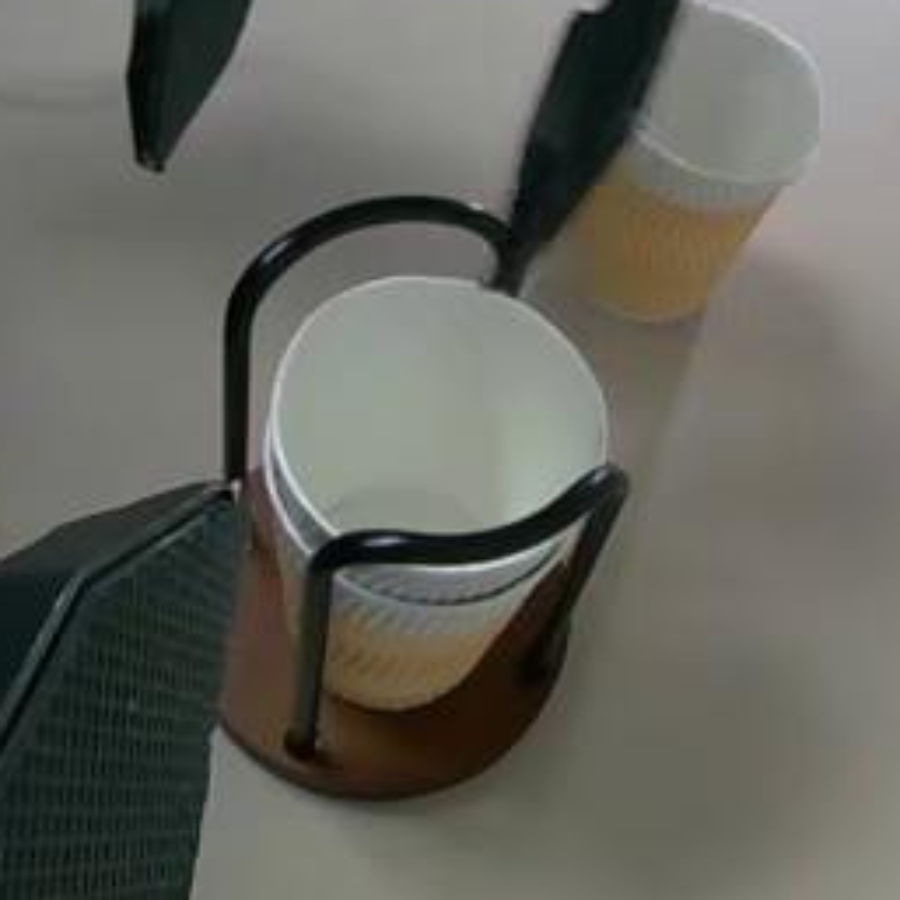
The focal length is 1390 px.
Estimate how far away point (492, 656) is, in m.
0.366
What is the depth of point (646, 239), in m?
0.421
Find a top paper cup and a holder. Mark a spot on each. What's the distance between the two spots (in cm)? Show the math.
Top paper cup: at (435, 407), depth ~ 32.2 cm
Holder: at (320, 740), depth ~ 34.6 cm
Offset in the image plane ~ 9.0 cm
Depth offset = 34.6 - 32.2 = 2.4 cm
Straight-line distance = sqrt(offset in the image plane**2 + depth offset**2) = sqrt(9.0**2 + 2.4**2) = 9.3 cm
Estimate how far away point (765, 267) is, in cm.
47.1
